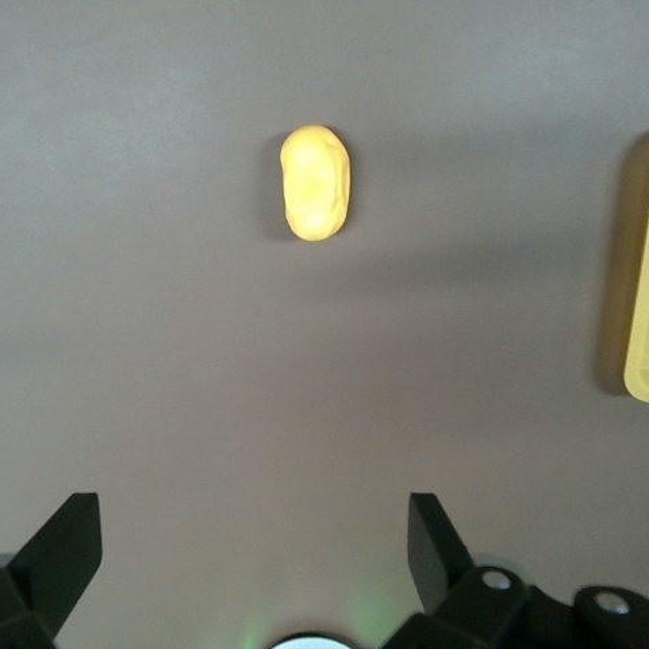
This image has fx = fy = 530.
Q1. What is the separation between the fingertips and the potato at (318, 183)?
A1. Roughly 310 millimetres.

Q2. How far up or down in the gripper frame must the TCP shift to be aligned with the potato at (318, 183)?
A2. 156 millimetres up.

